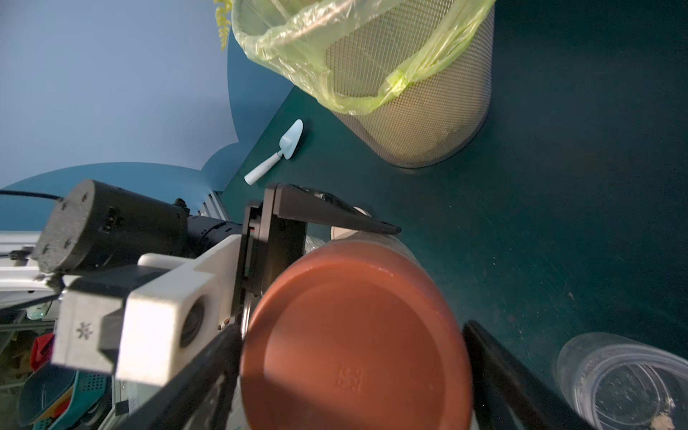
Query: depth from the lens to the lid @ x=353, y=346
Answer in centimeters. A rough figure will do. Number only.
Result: 8
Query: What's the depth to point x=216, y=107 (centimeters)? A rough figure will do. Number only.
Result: 63
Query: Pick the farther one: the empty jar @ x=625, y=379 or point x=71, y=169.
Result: point x=71, y=169
